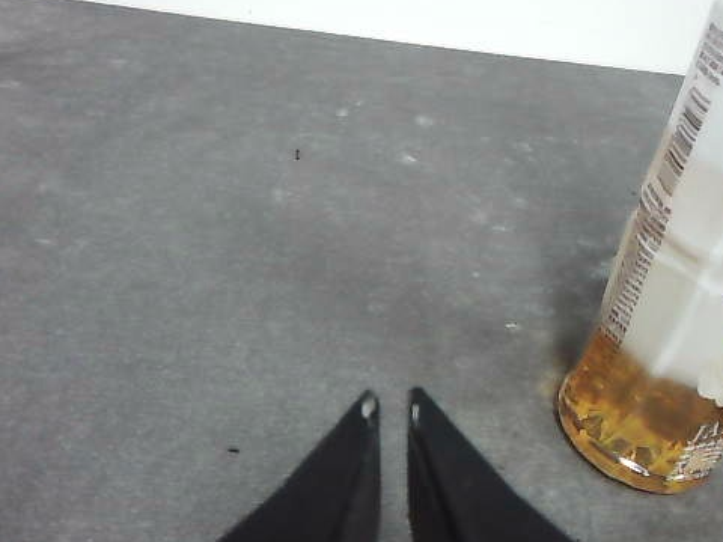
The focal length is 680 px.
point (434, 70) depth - 63.2 cm
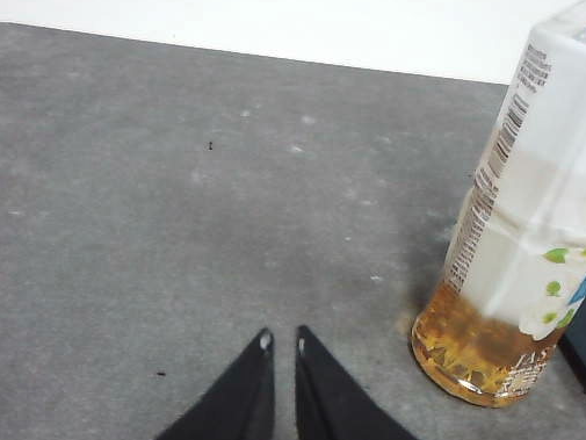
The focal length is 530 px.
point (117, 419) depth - 22.9 cm
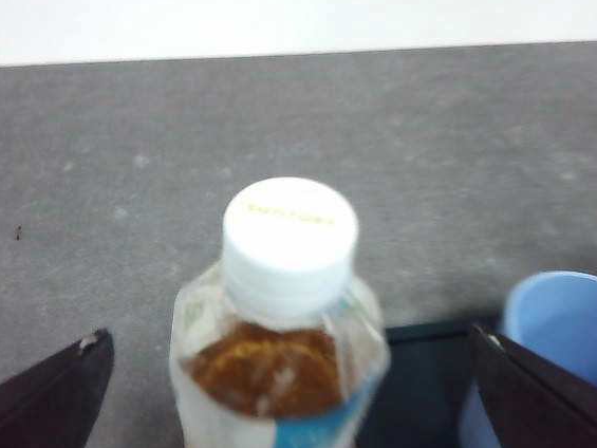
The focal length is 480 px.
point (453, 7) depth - 63.0 cm
